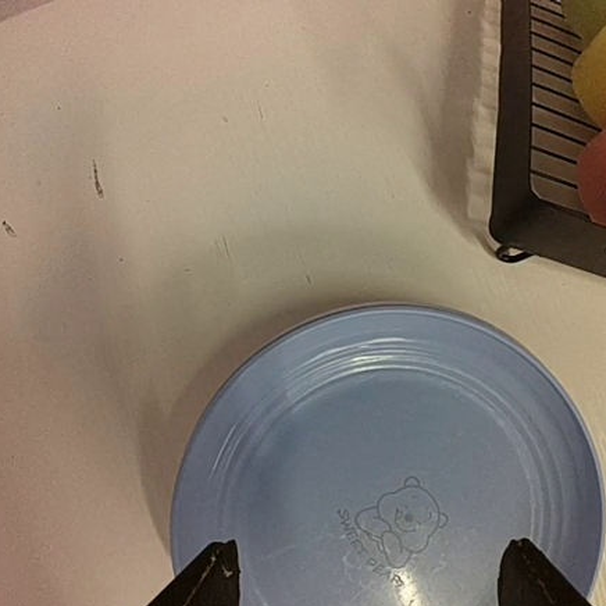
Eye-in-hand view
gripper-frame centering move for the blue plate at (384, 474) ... right: 0.2 inches, down: 2.4 inches
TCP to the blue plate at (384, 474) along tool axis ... 3.8 inches
